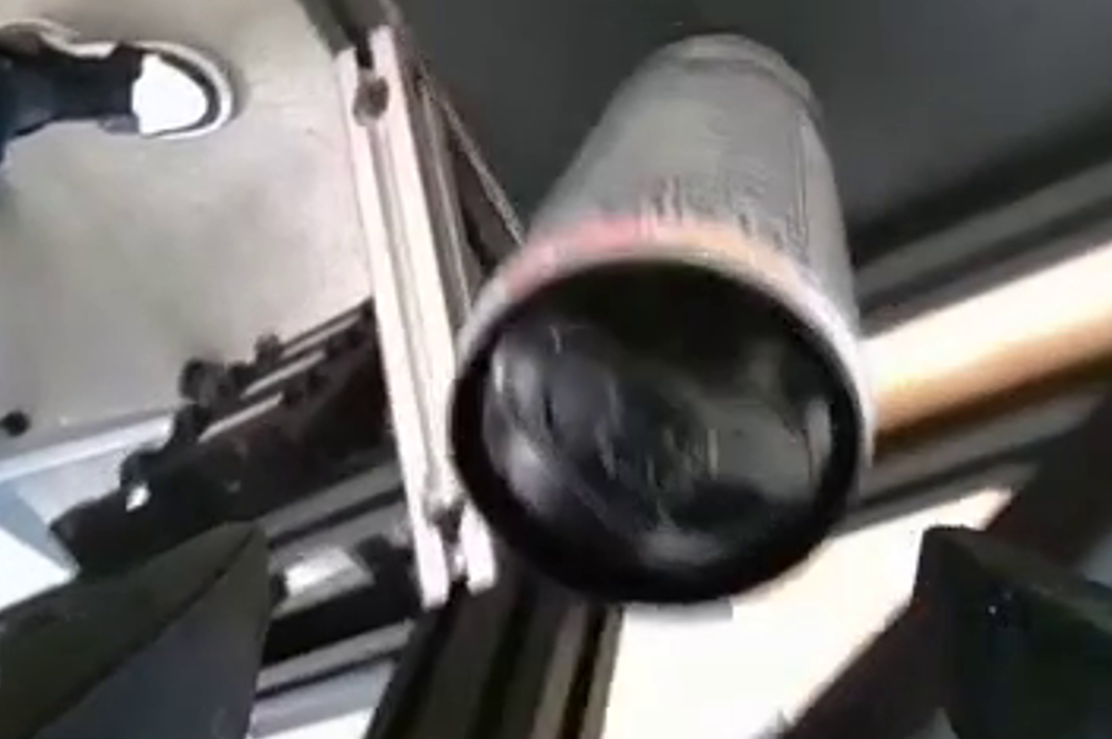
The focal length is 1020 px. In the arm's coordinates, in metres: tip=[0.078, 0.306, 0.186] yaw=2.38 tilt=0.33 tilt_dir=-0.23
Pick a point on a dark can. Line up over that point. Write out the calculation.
Dark can: at (687, 330)
Going straight down, the gripper lands at: (643, 416)
Error right in the picture ≈ 0.004 m
Error up in the picture ≈ 0.013 m
Picture right, in the arm's axes = (cos(yaw), sin(yaw)) = (cos(2.38), sin(2.38)) = (-0.724, 0.690)
Picture up, in the arm's axes = (-sin(yaw), cos(yaw)) = (-0.690, -0.724)
Move = error right × picture right + error up × picture up = 0.004 × (-0.724, 0.690) + 0.013 × (-0.690, -0.724) = (-0.012, -0.007) m
Target = tip + move = (0.078, 0.306) + (-0.012, -0.007) = (0.066, 0.299) m
Length of the move = √((-0.012)² + (-0.007)²) = 0.014 m
Lined up before the move (within 0.02 m)? 0.014 < 0.02, so yes
